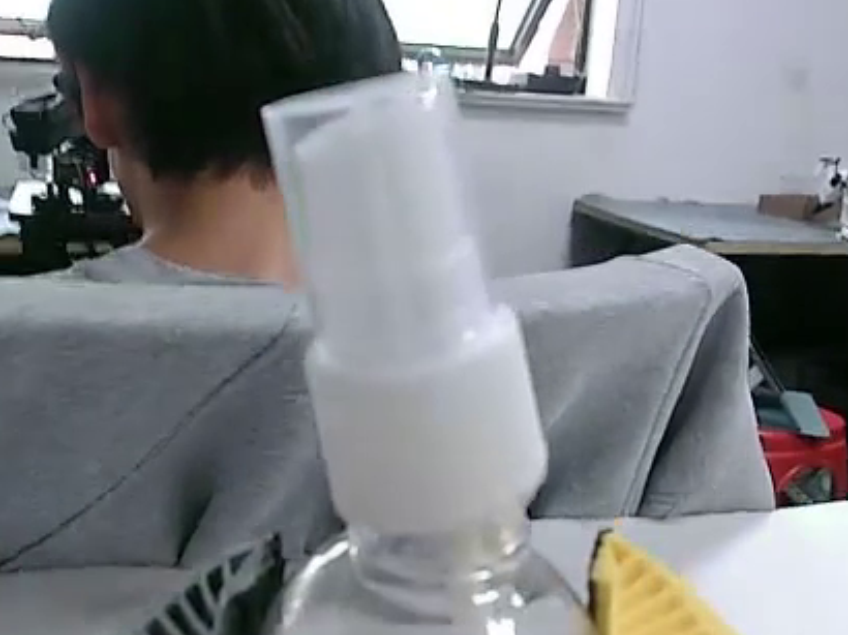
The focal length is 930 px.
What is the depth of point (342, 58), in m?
0.511
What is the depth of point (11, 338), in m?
0.337
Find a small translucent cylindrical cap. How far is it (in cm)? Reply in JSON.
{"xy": [362, 152], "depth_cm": 8.6}
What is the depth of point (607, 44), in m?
2.335
